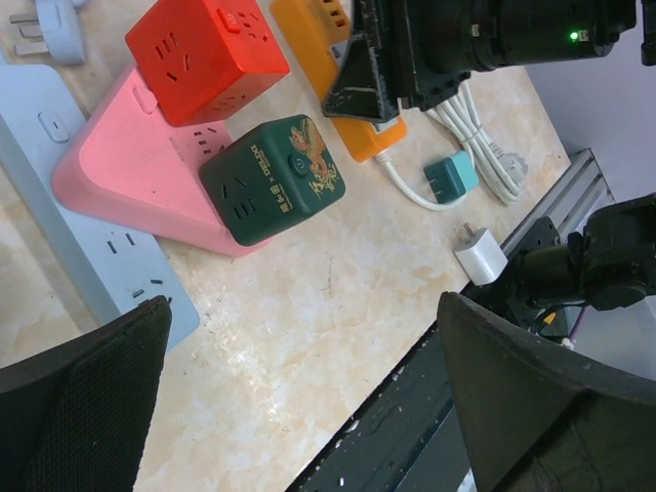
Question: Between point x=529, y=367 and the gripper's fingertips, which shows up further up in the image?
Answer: the gripper's fingertips

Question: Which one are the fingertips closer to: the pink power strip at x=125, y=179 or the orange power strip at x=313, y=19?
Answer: the pink power strip

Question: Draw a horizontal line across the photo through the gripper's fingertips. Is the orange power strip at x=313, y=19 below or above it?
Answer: above

